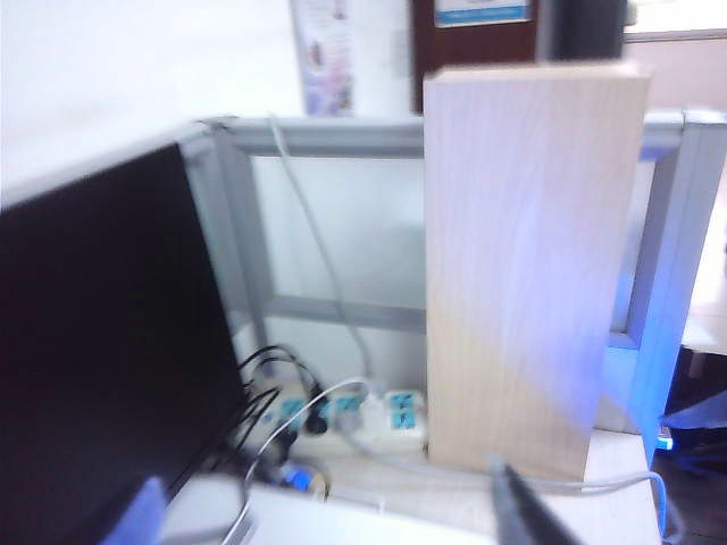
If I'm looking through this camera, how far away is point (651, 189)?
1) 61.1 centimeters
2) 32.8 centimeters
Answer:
1
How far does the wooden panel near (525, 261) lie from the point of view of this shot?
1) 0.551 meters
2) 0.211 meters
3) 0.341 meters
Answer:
1
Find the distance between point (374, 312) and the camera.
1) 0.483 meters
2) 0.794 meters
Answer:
2
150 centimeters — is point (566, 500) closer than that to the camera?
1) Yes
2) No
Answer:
1
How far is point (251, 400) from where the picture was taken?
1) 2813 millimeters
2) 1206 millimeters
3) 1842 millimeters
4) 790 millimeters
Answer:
4
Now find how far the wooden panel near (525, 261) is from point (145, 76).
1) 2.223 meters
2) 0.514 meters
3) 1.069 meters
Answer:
2
